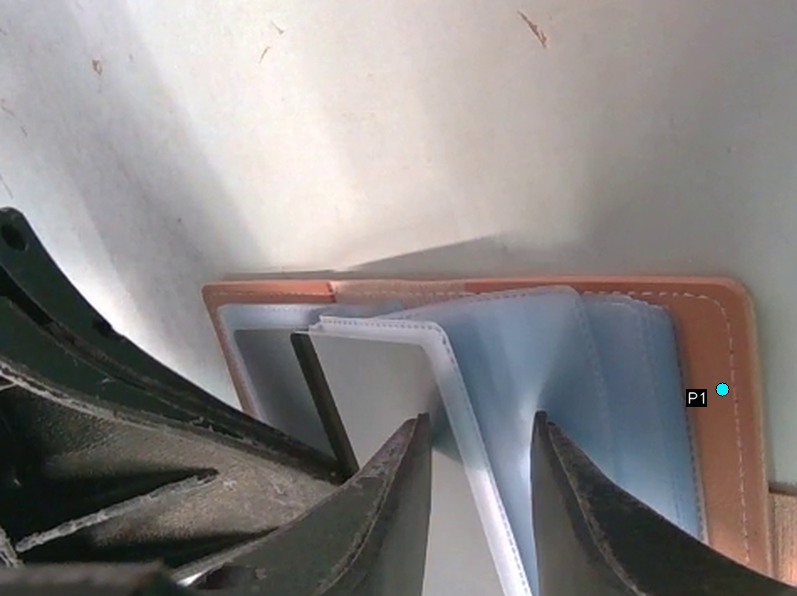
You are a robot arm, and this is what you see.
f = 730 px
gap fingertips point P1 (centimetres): 5.0
